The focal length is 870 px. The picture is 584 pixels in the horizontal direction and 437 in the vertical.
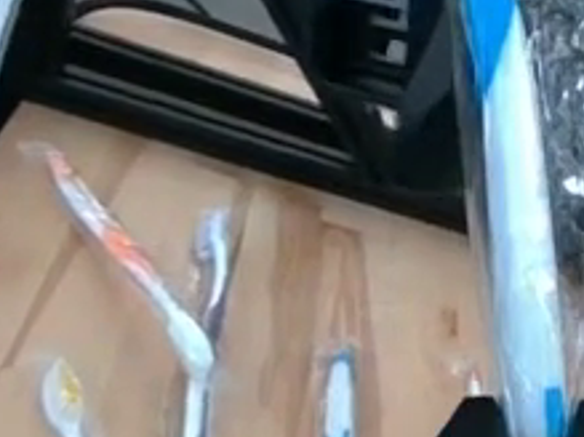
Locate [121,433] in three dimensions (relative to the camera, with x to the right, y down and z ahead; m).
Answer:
(-0.072, 0.093, 0.386)

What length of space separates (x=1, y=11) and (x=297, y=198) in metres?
0.191

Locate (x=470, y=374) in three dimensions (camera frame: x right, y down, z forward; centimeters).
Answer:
(10.0, 8.8, 47.3)

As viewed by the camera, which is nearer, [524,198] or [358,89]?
[524,198]

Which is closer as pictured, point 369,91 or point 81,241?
point 369,91

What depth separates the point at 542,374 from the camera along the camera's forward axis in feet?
0.301

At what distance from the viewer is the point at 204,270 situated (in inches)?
18.77

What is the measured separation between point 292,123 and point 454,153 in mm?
482

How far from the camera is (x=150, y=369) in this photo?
419 millimetres

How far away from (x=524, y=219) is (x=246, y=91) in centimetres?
51.7

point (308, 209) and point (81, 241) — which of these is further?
point (308, 209)

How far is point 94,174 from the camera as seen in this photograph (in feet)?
1.715

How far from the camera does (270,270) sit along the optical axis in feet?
1.629

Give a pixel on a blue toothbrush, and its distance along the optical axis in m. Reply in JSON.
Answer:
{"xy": [505, 206], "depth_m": 0.097}

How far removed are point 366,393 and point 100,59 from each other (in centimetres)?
28.8

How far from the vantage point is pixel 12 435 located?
0.372 meters

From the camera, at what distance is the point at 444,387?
18.02 inches

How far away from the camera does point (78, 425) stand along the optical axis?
38.2 cm
